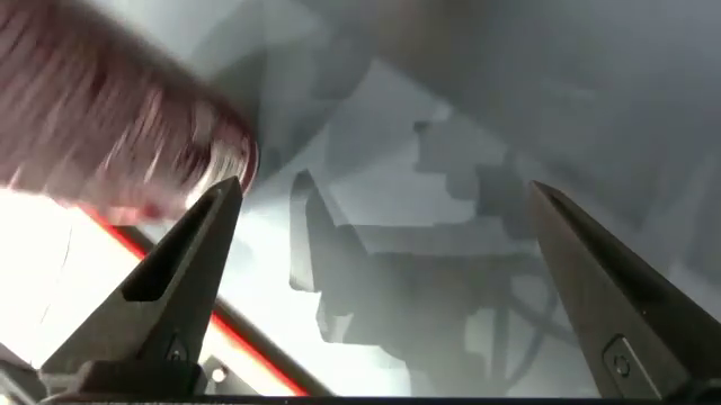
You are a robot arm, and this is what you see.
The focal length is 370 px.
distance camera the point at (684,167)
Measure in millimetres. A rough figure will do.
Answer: 184 millimeters.
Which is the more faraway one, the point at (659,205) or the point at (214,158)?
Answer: The point at (659,205).
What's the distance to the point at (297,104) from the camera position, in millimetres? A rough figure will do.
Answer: 196 millimeters.
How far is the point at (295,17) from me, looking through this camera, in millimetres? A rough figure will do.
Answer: 203 millimeters.
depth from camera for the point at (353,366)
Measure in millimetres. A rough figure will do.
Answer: 176 millimeters.
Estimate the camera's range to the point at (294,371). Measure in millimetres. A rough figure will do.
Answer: 177 millimeters.
